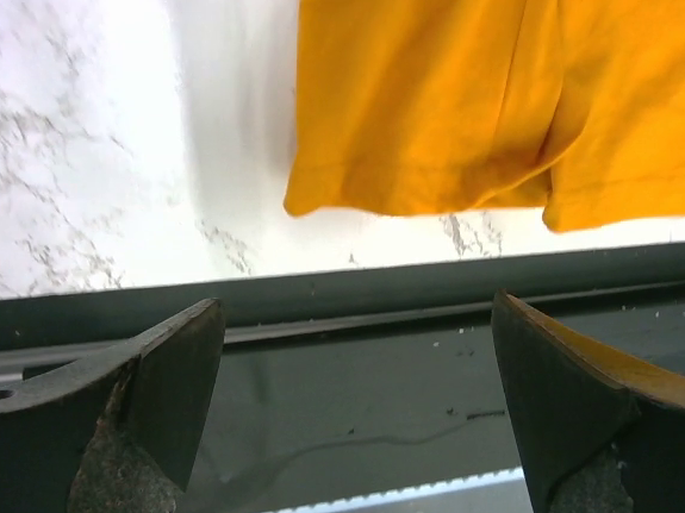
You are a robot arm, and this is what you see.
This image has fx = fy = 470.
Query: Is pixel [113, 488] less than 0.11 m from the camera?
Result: Yes
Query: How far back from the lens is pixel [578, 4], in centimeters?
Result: Maybe 17.9 cm.
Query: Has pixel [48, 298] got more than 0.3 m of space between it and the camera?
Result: No
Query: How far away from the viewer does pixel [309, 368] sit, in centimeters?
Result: Pixel [309, 368] sits about 24.1 cm away.
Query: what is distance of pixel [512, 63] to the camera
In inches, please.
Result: 6.9 in from the camera.
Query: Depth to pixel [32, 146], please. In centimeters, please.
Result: Maybe 17.8 cm.
